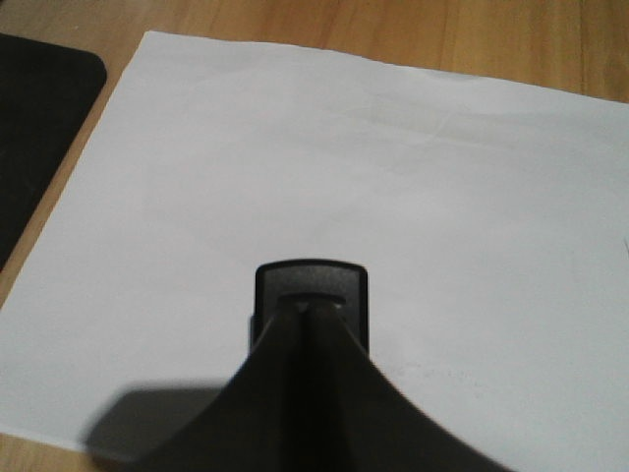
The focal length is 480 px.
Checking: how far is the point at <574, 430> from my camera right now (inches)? about 7.6in
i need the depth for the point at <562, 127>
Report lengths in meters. about 0.255m
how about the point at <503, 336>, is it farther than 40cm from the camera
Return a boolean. false
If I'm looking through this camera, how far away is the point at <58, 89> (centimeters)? about 26.5cm
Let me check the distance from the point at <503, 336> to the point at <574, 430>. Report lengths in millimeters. about 42mm
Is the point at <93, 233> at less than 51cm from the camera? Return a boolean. true
